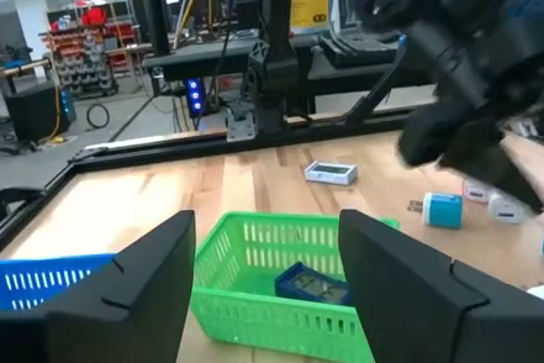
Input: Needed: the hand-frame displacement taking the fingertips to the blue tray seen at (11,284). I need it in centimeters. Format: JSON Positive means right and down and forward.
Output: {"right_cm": -20.2, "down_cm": 16.8, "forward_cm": 18.7}
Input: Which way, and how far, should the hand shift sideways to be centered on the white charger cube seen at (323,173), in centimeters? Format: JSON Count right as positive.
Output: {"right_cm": 10.9}
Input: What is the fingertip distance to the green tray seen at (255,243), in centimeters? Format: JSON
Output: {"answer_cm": 26.7}
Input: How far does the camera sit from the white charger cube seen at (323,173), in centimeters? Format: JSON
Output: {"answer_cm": 53.1}
